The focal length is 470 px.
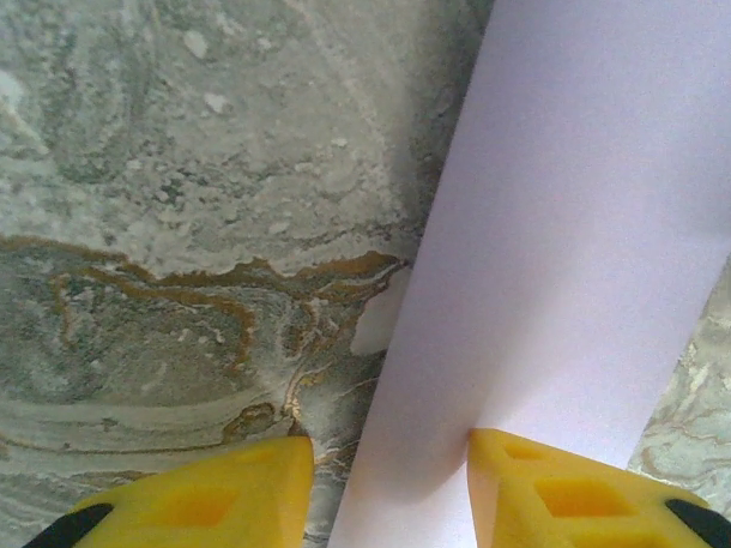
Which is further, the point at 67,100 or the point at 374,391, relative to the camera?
the point at 374,391

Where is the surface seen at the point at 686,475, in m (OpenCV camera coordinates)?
(0.112, 0.070, 0.159)

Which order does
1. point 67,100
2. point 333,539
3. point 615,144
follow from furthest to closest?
point 333,539, point 615,144, point 67,100

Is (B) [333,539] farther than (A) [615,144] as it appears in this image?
Yes

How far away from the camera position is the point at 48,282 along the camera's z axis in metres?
0.063

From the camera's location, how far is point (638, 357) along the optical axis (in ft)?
0.376

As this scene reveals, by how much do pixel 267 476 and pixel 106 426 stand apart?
0.089 ft

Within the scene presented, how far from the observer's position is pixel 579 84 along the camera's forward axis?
77mm

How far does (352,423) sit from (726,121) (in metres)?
0.096

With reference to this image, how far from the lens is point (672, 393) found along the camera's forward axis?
0.132 metres

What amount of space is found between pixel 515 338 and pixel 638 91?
1.99 inches

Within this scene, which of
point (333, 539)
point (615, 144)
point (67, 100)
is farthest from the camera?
point (333, 539)

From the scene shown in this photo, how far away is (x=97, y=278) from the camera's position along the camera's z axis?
65mm

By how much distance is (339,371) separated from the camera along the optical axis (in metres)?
0.086

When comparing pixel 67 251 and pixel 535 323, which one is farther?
pixel 535 323

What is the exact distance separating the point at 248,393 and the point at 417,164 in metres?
0.048

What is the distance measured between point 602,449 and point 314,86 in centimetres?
12.1

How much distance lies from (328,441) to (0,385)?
2.12 inches

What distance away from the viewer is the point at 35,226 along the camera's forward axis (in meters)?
0.059

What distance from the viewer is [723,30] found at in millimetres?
81

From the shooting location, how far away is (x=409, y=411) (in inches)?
3.73

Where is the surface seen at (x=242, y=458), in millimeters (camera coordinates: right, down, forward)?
(-20, 30, 77)

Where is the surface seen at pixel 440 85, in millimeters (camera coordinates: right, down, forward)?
(11, -28, 70)
